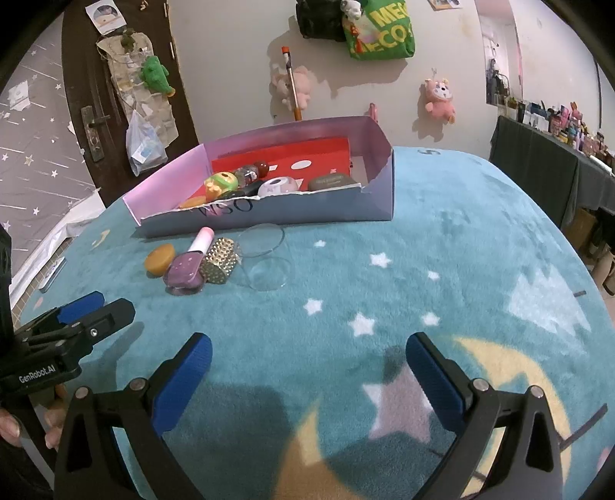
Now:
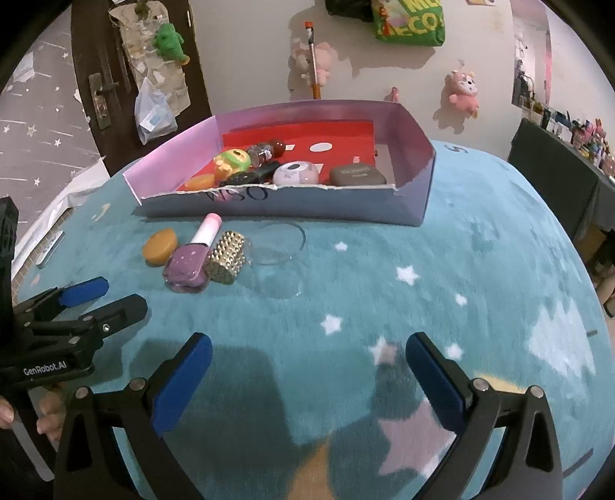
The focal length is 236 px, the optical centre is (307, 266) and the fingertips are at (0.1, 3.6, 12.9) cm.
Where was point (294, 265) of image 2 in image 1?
[279, 263]
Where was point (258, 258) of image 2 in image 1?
[247, 257]
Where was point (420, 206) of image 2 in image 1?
[388, 201]
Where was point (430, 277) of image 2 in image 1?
[402, 261]
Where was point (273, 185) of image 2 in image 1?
[257, 196]
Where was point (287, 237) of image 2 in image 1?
[271, 236]
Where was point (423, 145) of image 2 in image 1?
[386, 148]
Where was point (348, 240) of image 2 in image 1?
[326, 238]
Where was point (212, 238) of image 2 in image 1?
[206, 247]
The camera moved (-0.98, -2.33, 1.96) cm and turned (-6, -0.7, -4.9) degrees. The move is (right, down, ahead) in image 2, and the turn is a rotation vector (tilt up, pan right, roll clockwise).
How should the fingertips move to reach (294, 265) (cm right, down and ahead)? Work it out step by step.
Match in image 1: (279, 263)
Lens distortion: small
Without the rotation = (279, 263) rotated by (6, 0.7, 4.9) degrees = (283, 236)
Disparity in y = 236 - 265 = -29 px
Pixels from centre = 236 - 266 = -30 px
Depth = (focal length * move down - pixels from centre * move ahead) / disparity = (236 * (-2.33) - (-30) * 1.96) / (-29) = (-549.88 - (-58.8)) / (-29) = -491.08 / (-29) = 16.9 cm
Right of the camera = (x - centre x) * depth / focal length = (294 - 307) * 16.9 / 236 = -0.9 cm
Down from the camera = (y - centre y) * depth / focal length = (265 - 266) * 16.9 / 236 = -0.1 cm
From the fingertips = (right, down, depth) - fingertips = (-0.9, -0.1, 16.9) - (0.1, 3.6, 12.9) = (-1.0, -3.7, 4.0) cm
If I closed now, would that point be between the fingertips? no
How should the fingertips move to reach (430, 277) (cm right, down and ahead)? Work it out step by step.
Match in image 1: (402, 261)
Lens distortion: significant, but it mostly cancels in the depth
Without the rotation = (402, 261) rotated by (6, 0.7, 4.9) degrees = (407, 244)
Disparity in y = 244 - 277 = -33 px
Pixels from centre = 244 - 266 = -22 px
Depth = (focal length * move down - pixels from centre * move ahead) / disparity = (236 * (-2.33) - (-22) * 1.96) / (-33) = (-549.88 - (-43.12)) / (-33) = -506.76 / (-33) = 15.4 cm
Right of the camera: about 8.9 cm
Down from the camera: about 0.8 cm
From the fingertips = (right, down, depth) - fingertips = (8.9, 0.8, 15.4) - (0.1, 3.6, 12.9) = (8.8, -2.8, 2.5) cm
If I closed now, would that point be between the fingertips? no
